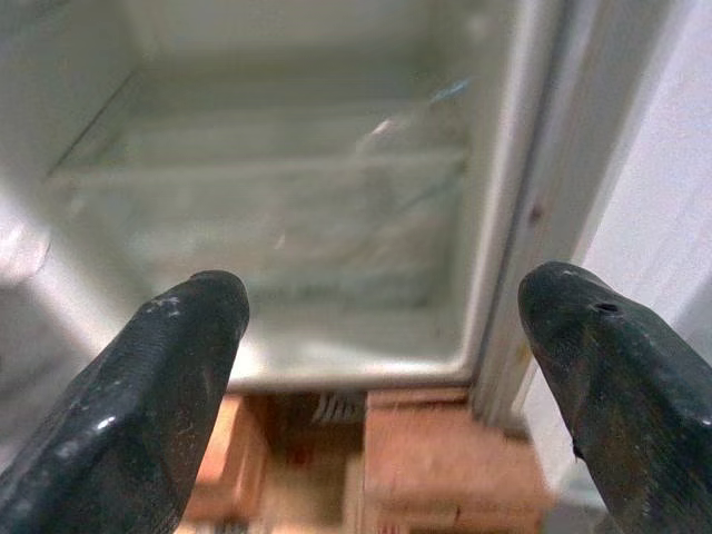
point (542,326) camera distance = 9.1 cm
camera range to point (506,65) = 29.0 cm
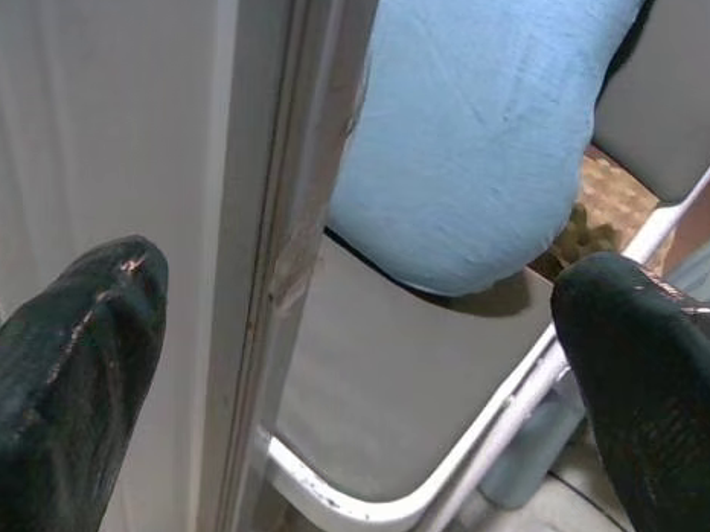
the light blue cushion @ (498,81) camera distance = 53.1 cm
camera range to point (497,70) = 53.0 cm
